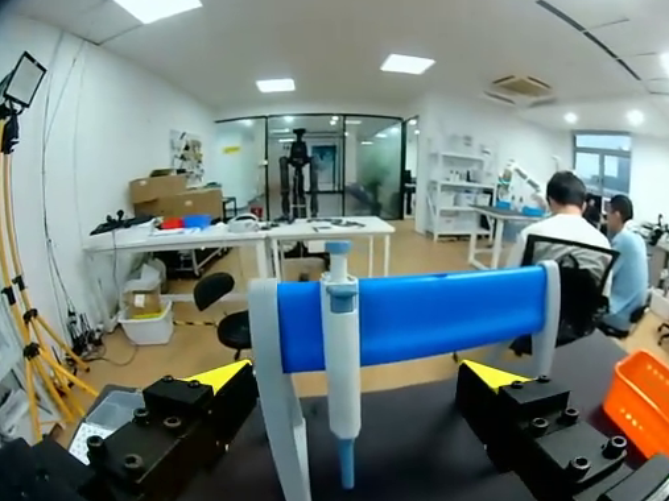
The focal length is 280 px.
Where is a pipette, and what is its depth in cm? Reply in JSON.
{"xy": [342, 328], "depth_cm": 17.4}
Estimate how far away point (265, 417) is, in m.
0.194
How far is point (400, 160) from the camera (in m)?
5.696
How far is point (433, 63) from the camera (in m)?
2.858
